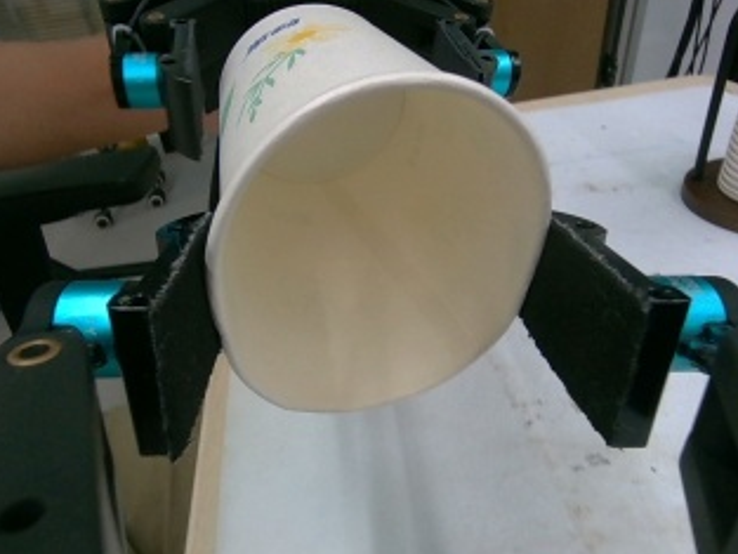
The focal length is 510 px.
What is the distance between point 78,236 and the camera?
6.066 ft

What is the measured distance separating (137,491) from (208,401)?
120 mm

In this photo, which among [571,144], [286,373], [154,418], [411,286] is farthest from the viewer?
[571,144]

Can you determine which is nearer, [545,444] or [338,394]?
[338,394]

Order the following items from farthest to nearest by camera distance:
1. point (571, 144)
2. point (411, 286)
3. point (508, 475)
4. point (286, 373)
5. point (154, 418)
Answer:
point (571, 144) → point (508, 475) → point (411, 286) → point (286, 373) → point (154, 418)

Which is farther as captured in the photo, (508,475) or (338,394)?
(508,475)

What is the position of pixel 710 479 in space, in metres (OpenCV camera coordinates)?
(0.046, 0.027, 0.072)

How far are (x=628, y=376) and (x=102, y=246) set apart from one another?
1.969 m

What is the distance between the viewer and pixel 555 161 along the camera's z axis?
0.463m

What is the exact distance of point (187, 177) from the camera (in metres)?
2.204

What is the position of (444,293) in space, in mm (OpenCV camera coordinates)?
(17, 4, 122)

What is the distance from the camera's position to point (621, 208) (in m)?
0.389

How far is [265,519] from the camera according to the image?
0.213 meters

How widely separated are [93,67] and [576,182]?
1.202ft

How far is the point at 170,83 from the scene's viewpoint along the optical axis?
0.445 ft

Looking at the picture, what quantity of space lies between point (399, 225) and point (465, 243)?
0.086 ft

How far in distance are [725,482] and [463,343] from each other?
5.5 centimetres

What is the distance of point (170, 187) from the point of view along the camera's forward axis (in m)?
2.128

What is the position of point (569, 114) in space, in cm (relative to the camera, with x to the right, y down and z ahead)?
(21.0, -17.2, 55.3)

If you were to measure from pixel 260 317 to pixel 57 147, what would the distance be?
0.322 meters

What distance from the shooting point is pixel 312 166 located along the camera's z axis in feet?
0.511

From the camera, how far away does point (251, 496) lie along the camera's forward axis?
0.222 meters

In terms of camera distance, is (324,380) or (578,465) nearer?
(324,380)
